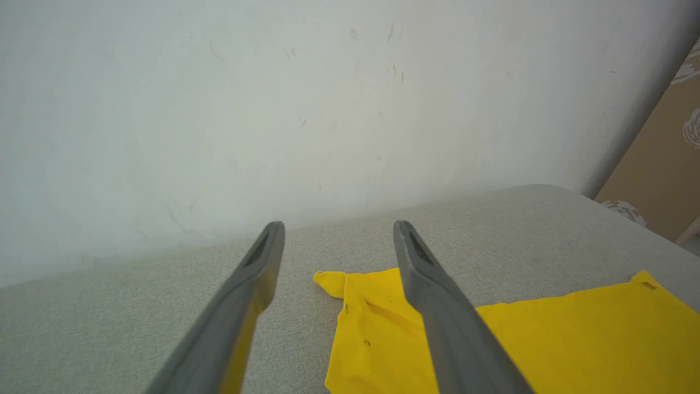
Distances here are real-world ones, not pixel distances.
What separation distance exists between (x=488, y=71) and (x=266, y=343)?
1.902 feet

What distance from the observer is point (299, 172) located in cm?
50.4

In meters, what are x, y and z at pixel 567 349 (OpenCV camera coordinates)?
(0.206, 0.151, 0.243)

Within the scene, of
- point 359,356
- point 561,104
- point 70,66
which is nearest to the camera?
point 359,356

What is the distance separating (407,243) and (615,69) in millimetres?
903

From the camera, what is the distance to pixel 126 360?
0.23m

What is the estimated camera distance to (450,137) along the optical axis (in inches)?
22.72

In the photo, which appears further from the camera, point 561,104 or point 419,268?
point 561,104

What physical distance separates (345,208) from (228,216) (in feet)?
0.76

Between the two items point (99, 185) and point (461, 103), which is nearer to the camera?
point (99, 185)

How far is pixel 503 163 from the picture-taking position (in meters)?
0.68

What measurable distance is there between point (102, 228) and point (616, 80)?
1.18 meters

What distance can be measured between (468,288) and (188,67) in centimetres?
45.6

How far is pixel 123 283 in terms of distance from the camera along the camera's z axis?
0.30m

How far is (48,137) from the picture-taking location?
349mm

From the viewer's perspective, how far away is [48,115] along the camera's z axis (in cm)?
33.6

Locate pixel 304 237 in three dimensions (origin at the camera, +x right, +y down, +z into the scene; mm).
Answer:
(-62, 68, 382)

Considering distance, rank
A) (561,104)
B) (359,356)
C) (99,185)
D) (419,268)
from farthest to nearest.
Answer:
(561,104) → (99,185) → (359,356) → (419,268)

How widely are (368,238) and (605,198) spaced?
1.03 metres

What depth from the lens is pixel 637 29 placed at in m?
0.59

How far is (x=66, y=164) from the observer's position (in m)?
0.37

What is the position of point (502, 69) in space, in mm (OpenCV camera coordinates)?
(308, -238, 530)

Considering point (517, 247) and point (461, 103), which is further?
point (461, 103)
